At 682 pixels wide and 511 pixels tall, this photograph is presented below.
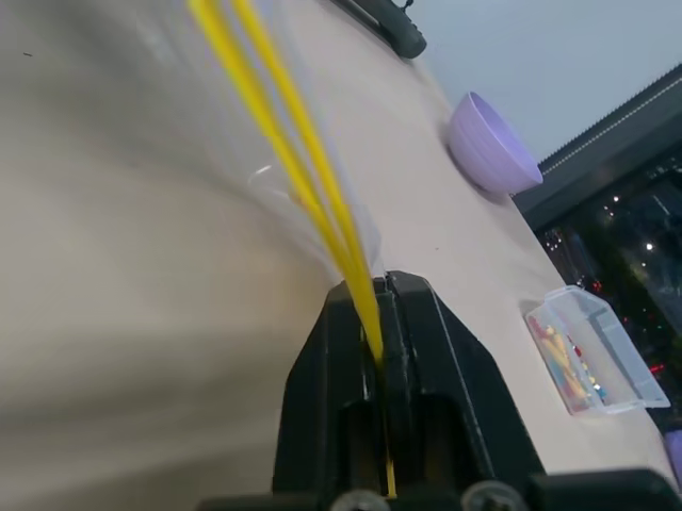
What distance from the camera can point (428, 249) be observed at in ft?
0.930

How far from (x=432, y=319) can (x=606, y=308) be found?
38.6 cm

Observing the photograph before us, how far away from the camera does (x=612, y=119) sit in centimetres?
62.8

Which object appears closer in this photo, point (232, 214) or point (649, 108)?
point (232, 214)

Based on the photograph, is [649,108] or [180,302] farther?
[649,108]

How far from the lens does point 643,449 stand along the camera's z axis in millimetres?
351

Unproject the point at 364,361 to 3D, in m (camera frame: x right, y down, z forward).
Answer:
(0.004, 0.017, 0.065)

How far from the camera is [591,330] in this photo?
387 millimetres

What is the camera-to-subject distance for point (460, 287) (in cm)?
28.7

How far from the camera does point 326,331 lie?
2.73 inches

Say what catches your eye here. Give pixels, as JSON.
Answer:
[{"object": "yellow zip strip", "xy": [308, 180]}]

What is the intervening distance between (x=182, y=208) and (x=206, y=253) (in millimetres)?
23

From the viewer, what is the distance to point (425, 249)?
0.915ft

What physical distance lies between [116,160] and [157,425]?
3.63 inches

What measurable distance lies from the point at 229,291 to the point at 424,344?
81 millimetres

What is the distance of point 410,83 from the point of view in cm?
51.1

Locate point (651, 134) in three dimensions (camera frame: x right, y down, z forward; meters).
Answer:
(0.479, -0.181, 0.631)

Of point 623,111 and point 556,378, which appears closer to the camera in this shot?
point 556,378
